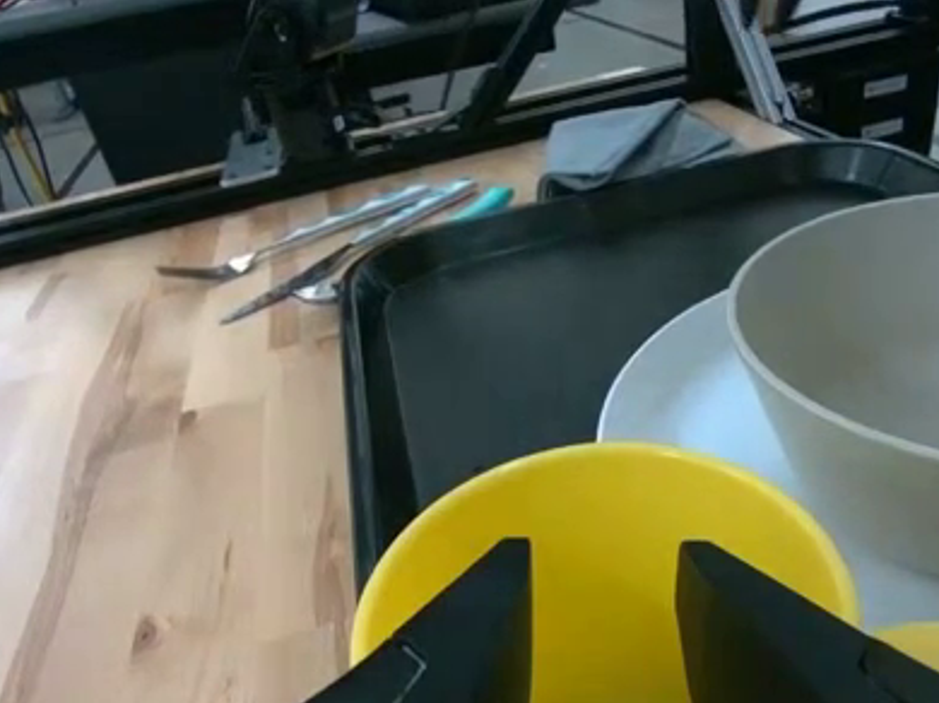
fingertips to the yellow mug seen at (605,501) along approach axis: 0.072 m
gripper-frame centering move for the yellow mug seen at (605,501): right: 0.006 m / down: 0.022 m
